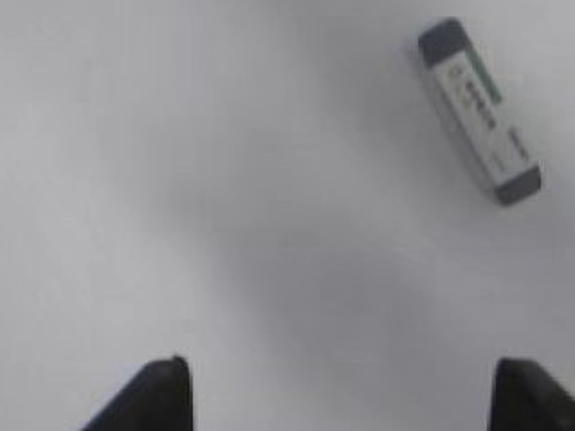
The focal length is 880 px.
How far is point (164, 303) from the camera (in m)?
0.29
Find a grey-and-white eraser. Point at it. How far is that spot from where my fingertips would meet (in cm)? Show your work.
Where the fingertips would meet: at (338, 420), depth ≈ 12.0 cm
Grey-and-white eraser: at (478, 100), depth ≈ 28.5 cm
Forward = object depth - fingertip depth = 28.5 - 12.0 = 16.5 cm
Right of the fingertips ≈ 4.8 cm
Down from the fingertips ≈ -6.0 cm
Straight-line distance = sqrt(forward^2 + right^2 + down^2) = sqrt(16.5^2 + 4.8^2 + (-6.0)^2) = 18.2 cm
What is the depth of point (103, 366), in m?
0.29
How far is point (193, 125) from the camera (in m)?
0.29
